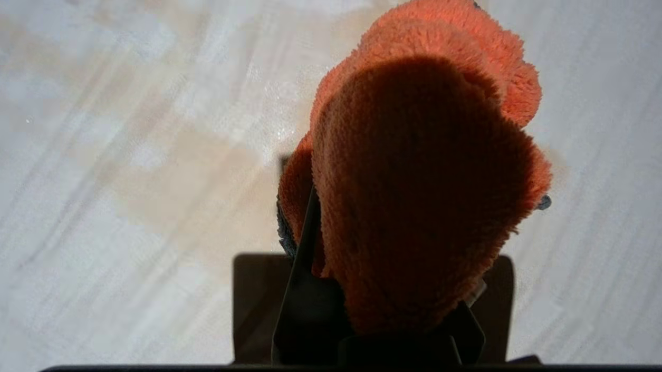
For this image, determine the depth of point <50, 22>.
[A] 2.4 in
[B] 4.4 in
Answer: B
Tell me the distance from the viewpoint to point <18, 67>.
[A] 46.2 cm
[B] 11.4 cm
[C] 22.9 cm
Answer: B
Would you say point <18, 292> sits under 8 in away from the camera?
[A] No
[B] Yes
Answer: B
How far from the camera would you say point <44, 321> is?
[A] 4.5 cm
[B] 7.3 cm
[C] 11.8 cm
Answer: C
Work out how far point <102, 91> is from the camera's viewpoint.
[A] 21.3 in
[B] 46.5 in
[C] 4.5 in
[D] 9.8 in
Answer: C
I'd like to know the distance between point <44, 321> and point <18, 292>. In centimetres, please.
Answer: 1.4 cm.
